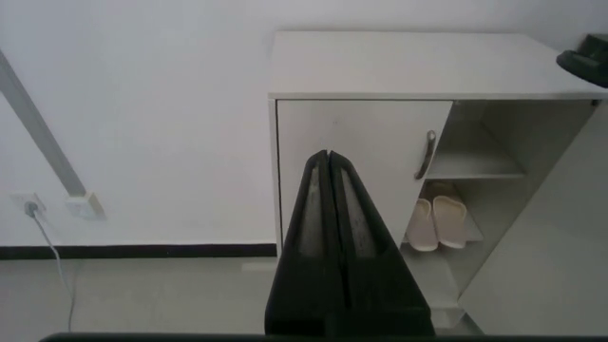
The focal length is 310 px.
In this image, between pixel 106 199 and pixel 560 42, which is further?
pixel 106 199

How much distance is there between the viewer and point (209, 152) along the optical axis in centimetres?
74.1

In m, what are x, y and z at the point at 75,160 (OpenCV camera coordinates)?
(-0.542, -0.034, 0.737)

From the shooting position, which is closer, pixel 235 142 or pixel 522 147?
pixel 522 147

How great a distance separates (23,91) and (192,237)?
524mm

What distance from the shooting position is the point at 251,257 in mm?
985

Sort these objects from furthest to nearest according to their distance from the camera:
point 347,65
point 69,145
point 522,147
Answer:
point 69,145
point 522,147
point 347,65

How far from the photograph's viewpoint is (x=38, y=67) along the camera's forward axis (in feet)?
1.977

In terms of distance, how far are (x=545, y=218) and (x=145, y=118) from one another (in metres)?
0.808

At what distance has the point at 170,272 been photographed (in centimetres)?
94.6

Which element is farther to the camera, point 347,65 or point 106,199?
point 106,199

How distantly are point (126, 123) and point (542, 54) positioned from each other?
819mm

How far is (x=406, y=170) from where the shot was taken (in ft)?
1.533

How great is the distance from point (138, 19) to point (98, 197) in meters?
0.491

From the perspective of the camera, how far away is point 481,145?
649mm

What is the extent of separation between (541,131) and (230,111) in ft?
1.975

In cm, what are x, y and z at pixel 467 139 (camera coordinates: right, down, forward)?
(36.2, -7.6, 66.7)

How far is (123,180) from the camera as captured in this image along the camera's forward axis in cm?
78.4

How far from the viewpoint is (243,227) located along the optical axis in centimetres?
91.3

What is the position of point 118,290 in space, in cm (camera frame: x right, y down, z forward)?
(-54.1, 34.3, 90.7)

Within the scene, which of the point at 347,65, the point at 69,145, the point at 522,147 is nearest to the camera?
the point at 347,65

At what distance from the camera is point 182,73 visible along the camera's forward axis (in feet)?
2.047

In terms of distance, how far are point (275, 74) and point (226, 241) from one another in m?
0.664
